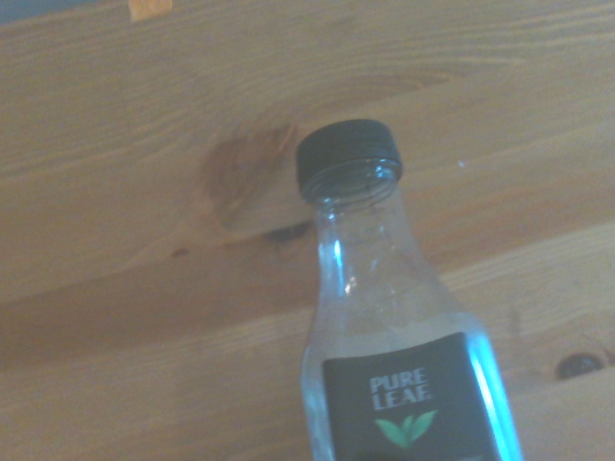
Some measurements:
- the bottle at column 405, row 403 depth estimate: 8 in
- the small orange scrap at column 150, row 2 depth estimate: 14 in
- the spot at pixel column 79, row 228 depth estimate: 12 in
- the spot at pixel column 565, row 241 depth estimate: 12 in
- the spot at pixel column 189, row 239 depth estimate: 12 in
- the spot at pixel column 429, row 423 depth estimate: 8 in
